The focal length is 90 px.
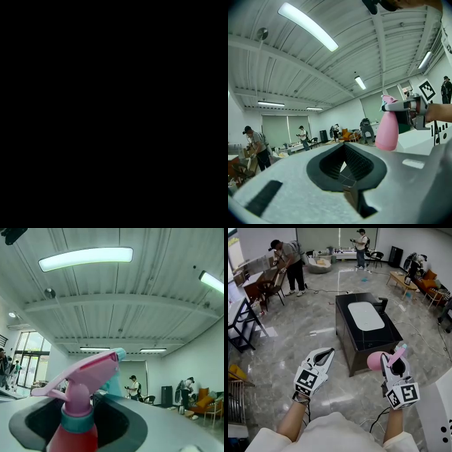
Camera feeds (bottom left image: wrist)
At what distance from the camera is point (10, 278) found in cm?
94.0

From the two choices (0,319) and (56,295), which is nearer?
(56,295)

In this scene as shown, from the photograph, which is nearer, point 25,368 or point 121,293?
point 121,293

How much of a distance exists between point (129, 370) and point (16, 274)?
6.138m

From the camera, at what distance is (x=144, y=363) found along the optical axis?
18.912 ft

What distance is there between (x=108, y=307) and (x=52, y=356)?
4.932 meters

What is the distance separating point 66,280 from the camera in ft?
4.766

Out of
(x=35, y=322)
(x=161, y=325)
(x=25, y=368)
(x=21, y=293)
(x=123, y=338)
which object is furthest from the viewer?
(x=25, y=368)

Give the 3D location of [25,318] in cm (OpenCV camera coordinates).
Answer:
(-217.6, -65.8, 170.5)

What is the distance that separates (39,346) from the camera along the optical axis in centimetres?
540.1

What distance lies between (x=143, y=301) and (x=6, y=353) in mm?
9537

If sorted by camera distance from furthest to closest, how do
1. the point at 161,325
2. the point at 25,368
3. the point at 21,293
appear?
the point at 25,368 > the point at 161,325 > the point at 21,293

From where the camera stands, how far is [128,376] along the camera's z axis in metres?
5.339

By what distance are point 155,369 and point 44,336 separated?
19.627 ft

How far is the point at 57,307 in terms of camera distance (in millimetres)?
1706

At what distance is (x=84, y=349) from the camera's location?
12.096 feet

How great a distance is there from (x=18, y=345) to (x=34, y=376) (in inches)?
137.12

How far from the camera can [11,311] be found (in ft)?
13.799

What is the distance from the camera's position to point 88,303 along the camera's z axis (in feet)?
5.798

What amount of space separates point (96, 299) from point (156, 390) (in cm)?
558.0

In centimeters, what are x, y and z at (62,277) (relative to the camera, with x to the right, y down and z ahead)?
(-80.4, -118.9, 138.5)

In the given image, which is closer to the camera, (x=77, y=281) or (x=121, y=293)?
(x=77, y=281)

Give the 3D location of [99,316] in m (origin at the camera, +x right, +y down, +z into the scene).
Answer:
(-0.326, -0.649, 2.498)
